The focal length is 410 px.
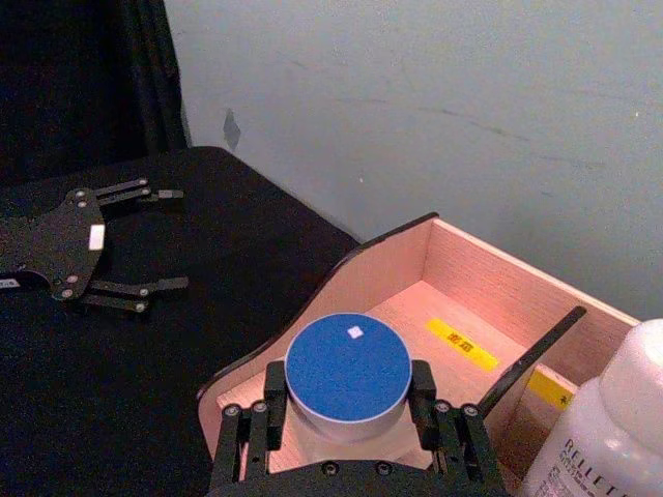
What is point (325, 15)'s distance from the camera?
0.423 metres

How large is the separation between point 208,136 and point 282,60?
1.138 feet

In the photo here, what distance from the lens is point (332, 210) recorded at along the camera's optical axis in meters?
0.547

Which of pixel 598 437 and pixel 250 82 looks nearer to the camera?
pixel 598 437

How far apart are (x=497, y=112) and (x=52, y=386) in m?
0.417

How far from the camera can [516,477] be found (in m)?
0.233

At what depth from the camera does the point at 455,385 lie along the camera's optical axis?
23.4cm

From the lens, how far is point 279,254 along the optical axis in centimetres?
48.5

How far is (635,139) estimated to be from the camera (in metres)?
0.245

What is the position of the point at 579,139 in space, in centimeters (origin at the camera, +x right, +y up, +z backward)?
(16.7, 7.3, -27.0)

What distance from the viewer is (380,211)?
46.4cm

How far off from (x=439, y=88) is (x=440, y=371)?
0.767 ft

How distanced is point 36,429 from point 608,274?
0.431 metres

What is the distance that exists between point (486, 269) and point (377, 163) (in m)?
0.214

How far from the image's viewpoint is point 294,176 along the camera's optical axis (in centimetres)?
59.5

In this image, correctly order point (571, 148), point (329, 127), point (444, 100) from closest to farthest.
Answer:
1. point (571, 148)
2. point (444, 100)
3. point (329, 127)

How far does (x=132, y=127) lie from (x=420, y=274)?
74.8cm

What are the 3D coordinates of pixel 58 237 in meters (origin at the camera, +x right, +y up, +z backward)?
(-0.173, 0.007, -0.259)

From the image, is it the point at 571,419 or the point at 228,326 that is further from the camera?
the point at 228,326

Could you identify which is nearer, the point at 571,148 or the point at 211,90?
the point at 571,148

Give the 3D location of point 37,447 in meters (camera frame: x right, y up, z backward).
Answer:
(-0.208, -0.142, -0.289)

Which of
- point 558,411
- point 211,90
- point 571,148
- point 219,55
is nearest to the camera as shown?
point 558,411

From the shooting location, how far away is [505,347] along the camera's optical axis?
258mm
